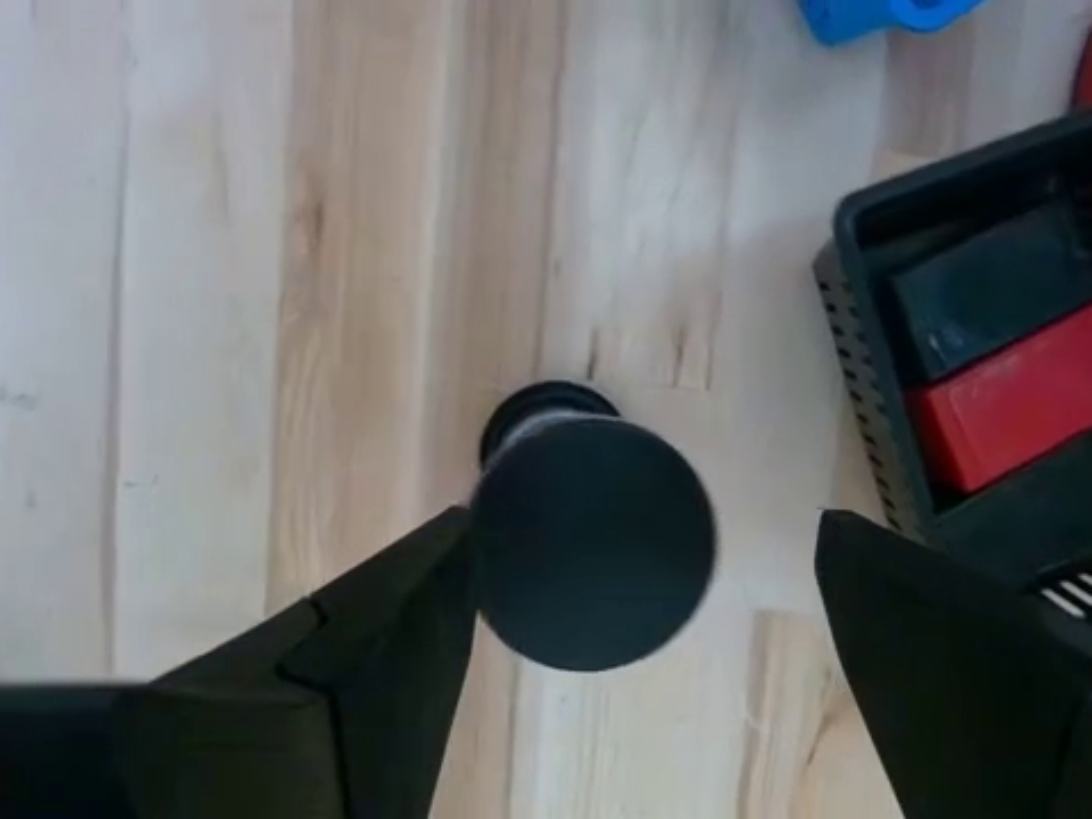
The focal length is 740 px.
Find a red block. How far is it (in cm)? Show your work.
Position in the image: (1047, 387)
Endpoints: (999, 353), (1047, 451)
Apparent size = √((1047 − 999)² + (451 − 353)²) = 109 px
True size ≈ 3.5 cm
Depth = focal length × true size / apparent size = 740 × 3.5 / 109 = 23.8 cm
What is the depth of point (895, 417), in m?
0.185
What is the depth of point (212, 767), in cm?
4.4
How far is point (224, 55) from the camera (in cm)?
20.6
